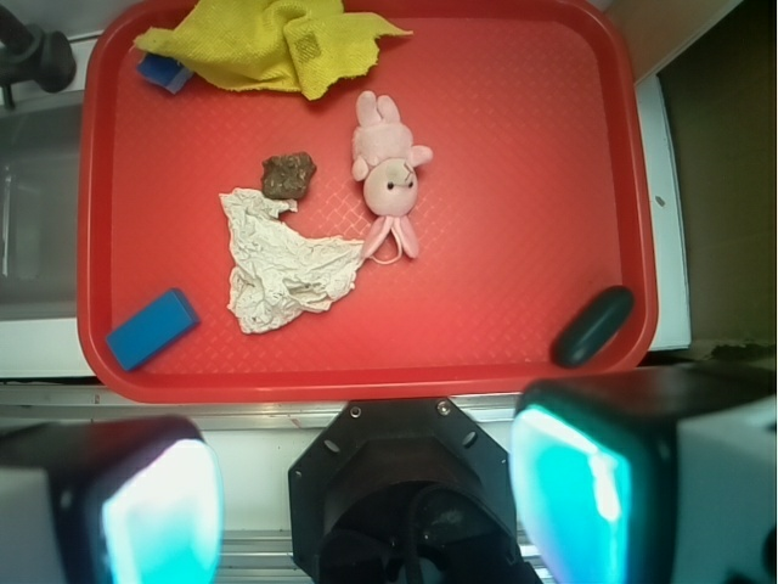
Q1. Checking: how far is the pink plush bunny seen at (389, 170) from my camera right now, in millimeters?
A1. It's 263 millimeters away.

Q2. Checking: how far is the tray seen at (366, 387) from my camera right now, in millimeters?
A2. It's 277 millimeters away.

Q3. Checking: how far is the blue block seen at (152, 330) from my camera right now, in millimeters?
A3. It's 283 millimeters away.

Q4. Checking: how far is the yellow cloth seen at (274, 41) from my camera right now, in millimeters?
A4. It's 274 millimeters away.

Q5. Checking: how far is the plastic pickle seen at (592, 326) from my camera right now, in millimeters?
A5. It's 280 millimeters away.

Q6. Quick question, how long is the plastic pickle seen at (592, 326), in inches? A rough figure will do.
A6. It's about 3 inches long.

